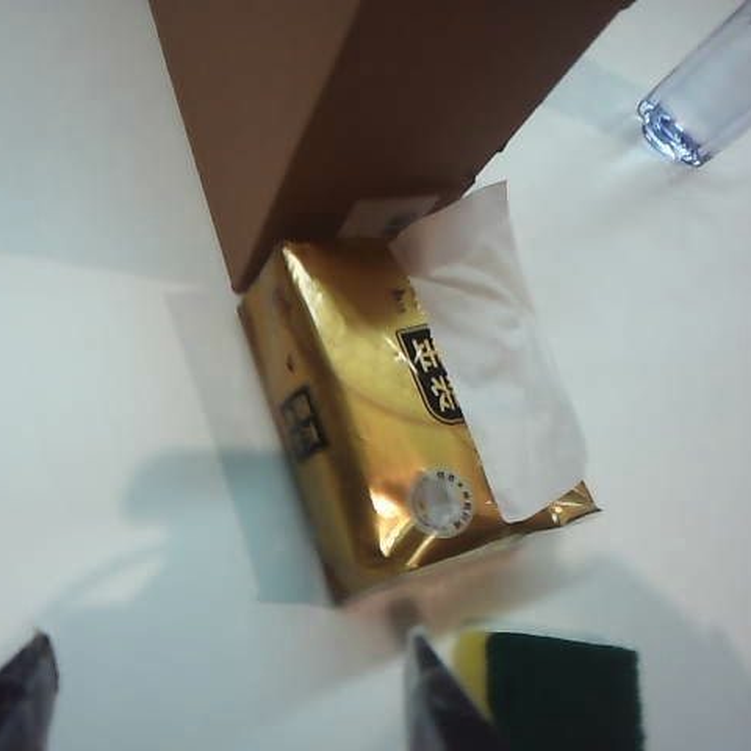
Question: How far is the sponge seen at 557,695 from the end of the gripper fingers in centimetres?
Answer: 22.4 cm

Question: Must the jaws be moved left so they line up with the tissue pack seen at 387,468?
Answer: Nope

Question: Gripper frame: the brown cardboard box seen at 321,105's up/down offset from the tool axis in centimetres?
Answer: Up 4.6 cm

Question: How much distance separates the camera from the tissue pack seen at 387,468 in centimetres?
Answer: 25.4 cm

Question: What's the depth to the brown cardboard box seen at 321,105 in centimetres?
Answer: 22.4 cm

Question: I need to center on the brown cardboard box seen at 321,105. Shift left or right?
Answer: Right

